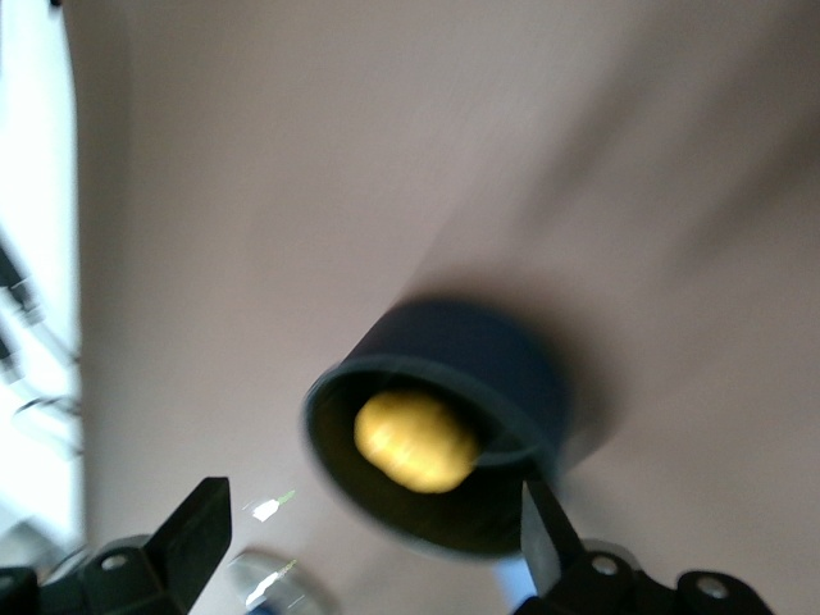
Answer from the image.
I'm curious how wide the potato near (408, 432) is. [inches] 3.5 inches
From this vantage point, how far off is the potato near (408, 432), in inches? 13.3 inches
